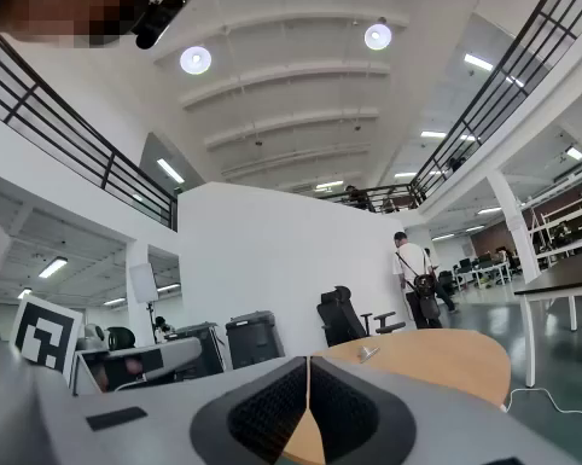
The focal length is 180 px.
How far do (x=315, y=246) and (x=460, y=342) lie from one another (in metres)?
2.434

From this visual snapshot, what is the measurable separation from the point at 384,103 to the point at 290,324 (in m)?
6.959

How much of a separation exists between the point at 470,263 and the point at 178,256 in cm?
966.4

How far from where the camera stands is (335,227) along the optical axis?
303.9 centimetres

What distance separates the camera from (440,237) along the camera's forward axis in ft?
19.735

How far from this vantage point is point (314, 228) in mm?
3040

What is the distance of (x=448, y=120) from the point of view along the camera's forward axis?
4906 millimetres

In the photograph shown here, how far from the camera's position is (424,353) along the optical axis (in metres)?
0.568

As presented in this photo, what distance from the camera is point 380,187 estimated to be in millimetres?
5137

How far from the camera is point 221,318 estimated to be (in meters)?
2.608

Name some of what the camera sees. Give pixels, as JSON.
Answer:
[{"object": "person", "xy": [418, 268]}]

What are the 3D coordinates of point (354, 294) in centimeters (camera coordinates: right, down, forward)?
(97.4, 93.3, 259.6)

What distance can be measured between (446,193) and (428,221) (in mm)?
1215

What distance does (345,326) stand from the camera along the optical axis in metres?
2.270

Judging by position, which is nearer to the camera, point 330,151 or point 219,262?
point 219,262

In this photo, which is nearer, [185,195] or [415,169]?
[185,195]

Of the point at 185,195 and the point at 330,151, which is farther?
the point at 330,151

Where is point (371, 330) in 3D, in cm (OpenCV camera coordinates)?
(120.6, 144.7, 233.6)
